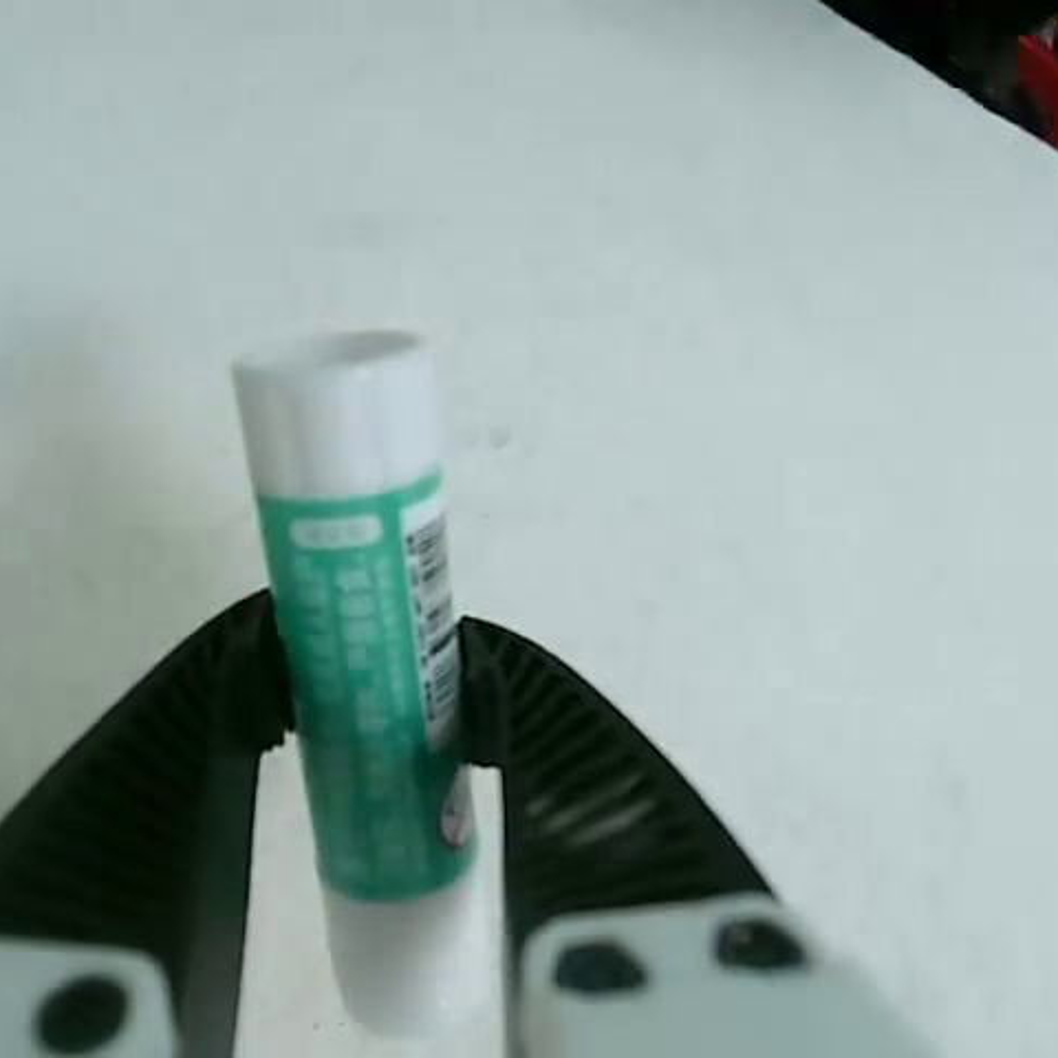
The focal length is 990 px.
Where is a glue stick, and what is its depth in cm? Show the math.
Pixel: (338, 406)
Edge pixels: (294, 697), (459, 670)
Size in the image = sqrt((459 - 294)**2 + (697 - 670)**2) = 167 px
Physical size ~ 2.1 cm
Depth = focal length * physical size / size in the image = 990 * 2.1 / 167 = 12.4 cm
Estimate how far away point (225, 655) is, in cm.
12.1
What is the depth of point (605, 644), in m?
0.23
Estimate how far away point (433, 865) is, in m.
0.13
